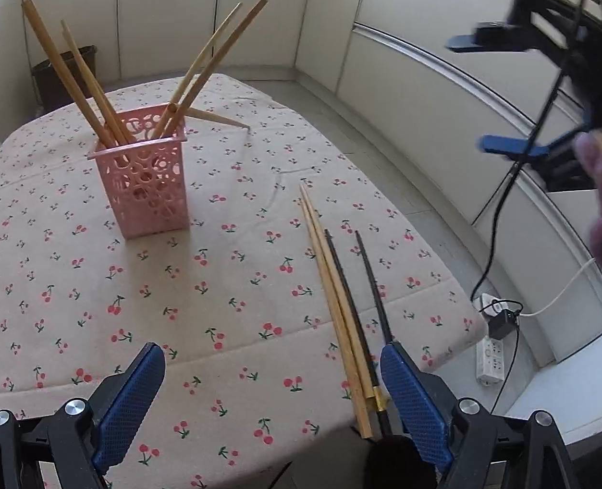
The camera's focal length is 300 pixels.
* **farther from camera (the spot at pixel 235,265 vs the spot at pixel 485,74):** the spot at pixel 485,74
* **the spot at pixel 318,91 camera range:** 120.3 cm
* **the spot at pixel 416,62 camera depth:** 69.1 cm
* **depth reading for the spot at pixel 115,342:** 18.2 cm
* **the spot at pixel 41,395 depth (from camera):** 13.3 cm
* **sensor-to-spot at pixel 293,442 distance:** 16.7 cm
